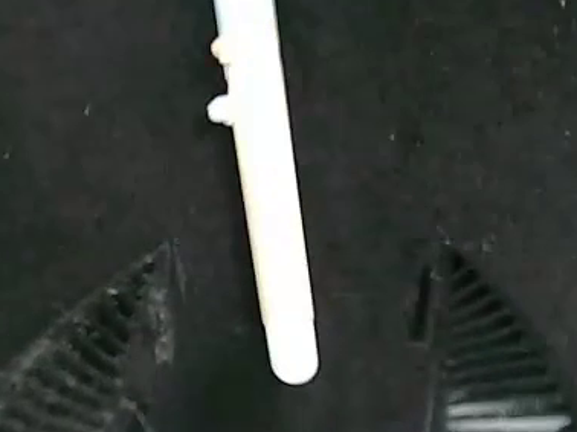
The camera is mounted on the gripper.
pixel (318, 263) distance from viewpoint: 17.3cm.
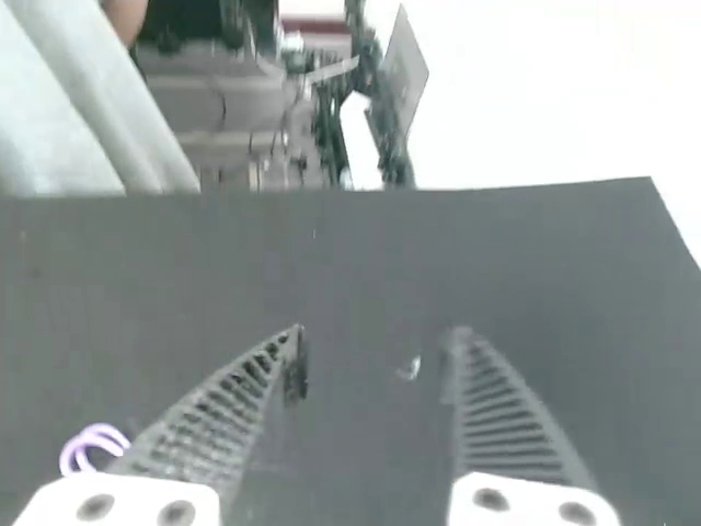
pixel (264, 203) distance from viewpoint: 42.9cm.
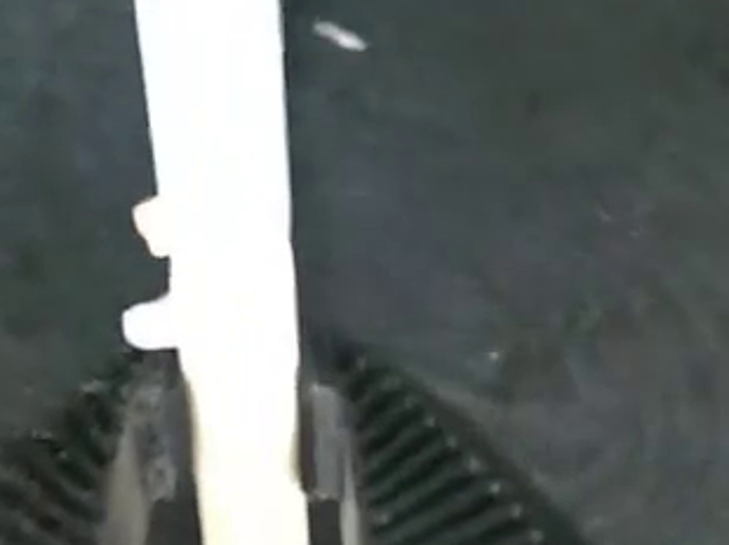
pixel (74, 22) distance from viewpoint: 10.2cm.
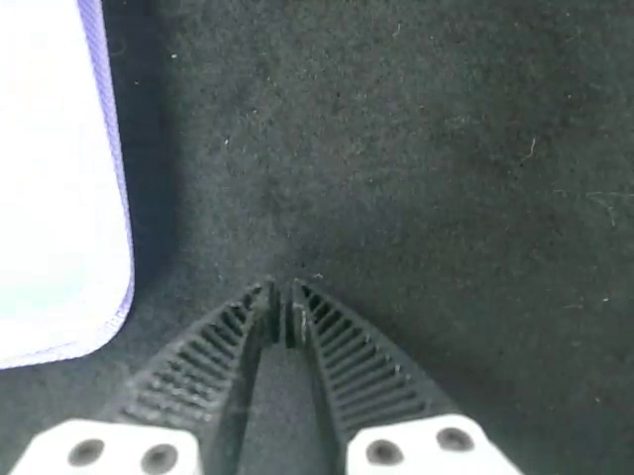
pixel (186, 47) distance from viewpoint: 14.8cm.
